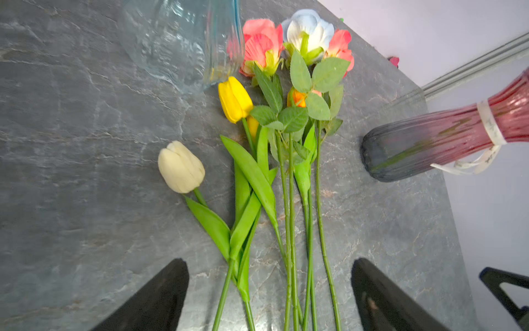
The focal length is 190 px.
Tell me how to nudge the arm so it's aiming right at the yellow tulip at [235, 101]. (in centimetres) -> 3.3 cm left / 5.3 cm up.
Along the approach vector, what's the offset from the TCP to the cream tulip at [180, 167] (centimetres)? -> ~8.0 cm.
Work out how much the end effector should move sideways and vertically to point at the cream tulip at [180, 167]. (in centimetres) -> 7.5 cm left / 1.2 cm up.
State the lateral offset of the maroon vase with respect to the gripper tips. (in centimetres) -> 26.2 cm right.
